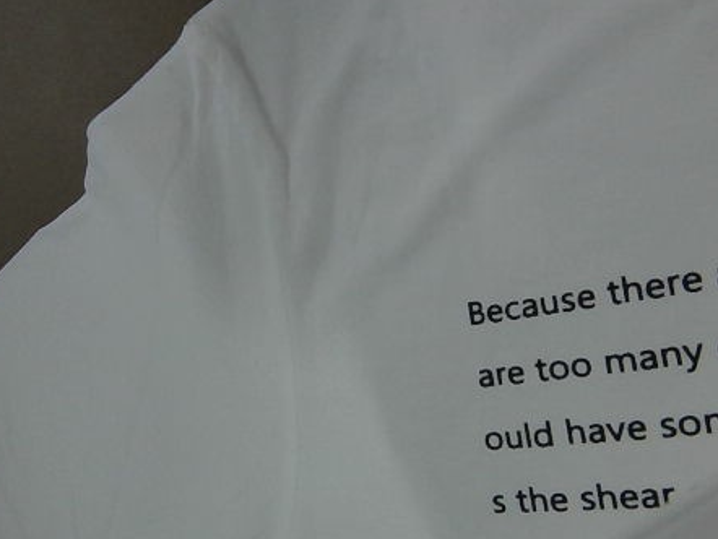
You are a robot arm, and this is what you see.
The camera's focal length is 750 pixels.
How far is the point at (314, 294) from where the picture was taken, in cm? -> Estimated at 30.2 cm.
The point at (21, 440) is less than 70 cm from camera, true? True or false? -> True.
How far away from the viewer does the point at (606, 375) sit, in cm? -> 25.1 cm, roughly.
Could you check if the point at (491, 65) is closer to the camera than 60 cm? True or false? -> True.
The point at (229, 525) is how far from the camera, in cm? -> Close to 31.8 cm.
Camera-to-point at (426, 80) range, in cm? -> That's 28.2 cm.
